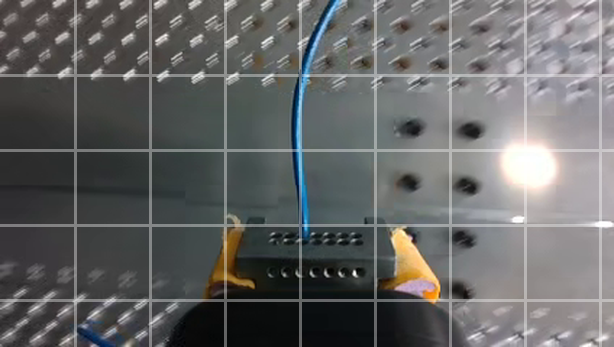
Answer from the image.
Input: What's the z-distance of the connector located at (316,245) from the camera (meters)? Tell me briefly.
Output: About 0.112 m from the camera.
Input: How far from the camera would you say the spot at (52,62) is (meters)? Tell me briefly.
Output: 0.250 m.
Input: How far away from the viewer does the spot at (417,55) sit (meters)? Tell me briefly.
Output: Somewhere near 0.229 m.
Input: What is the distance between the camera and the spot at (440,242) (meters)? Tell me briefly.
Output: 0.240 m.
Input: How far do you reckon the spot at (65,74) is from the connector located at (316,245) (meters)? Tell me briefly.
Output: Around 0.213 m, point to point.
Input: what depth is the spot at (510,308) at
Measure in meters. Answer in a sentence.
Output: That's 0.241 m.
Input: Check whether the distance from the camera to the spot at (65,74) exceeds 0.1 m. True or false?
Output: true
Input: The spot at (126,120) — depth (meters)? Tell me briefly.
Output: Depth: 0.250 m.
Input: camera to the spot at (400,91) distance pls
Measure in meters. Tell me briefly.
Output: Somewhere near 0.232 m.
